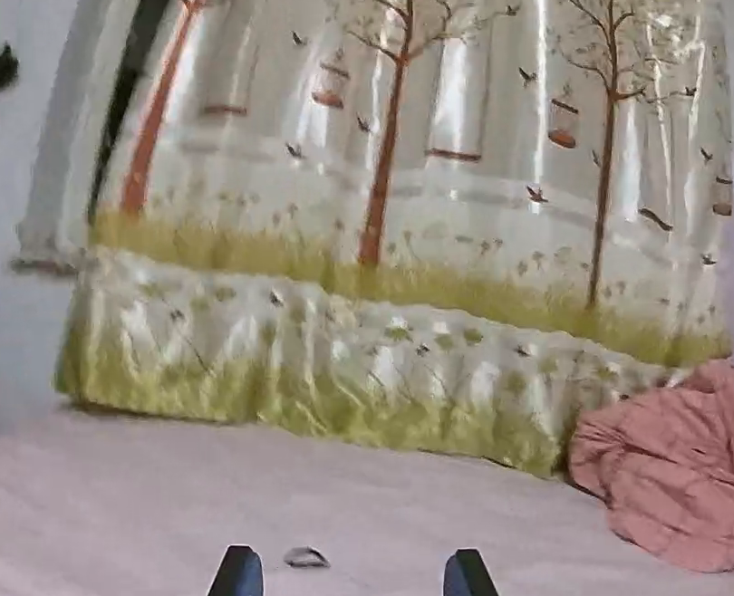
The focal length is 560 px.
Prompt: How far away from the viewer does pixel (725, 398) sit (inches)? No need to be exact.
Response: 38 inches.

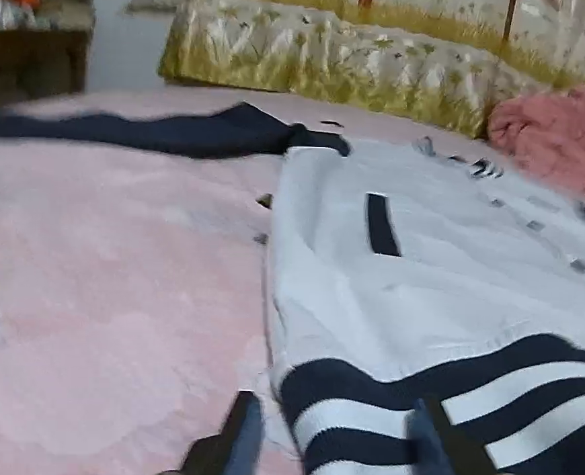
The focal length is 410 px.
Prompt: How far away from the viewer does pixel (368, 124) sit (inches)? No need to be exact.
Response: 36 inches.

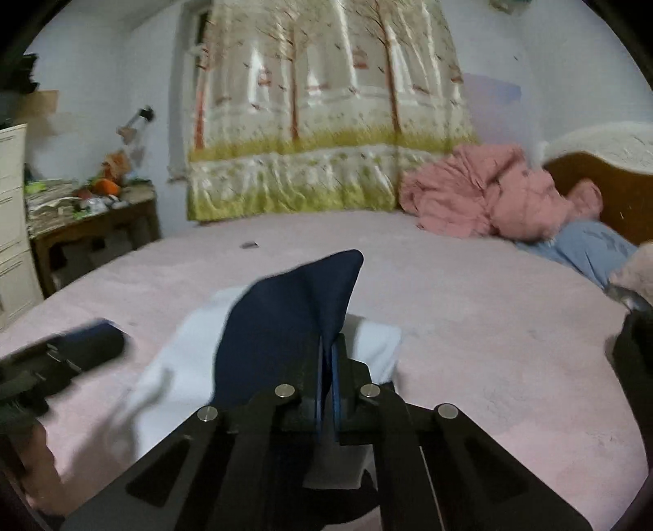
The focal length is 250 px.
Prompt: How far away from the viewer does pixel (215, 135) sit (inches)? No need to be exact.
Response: 43 inches.

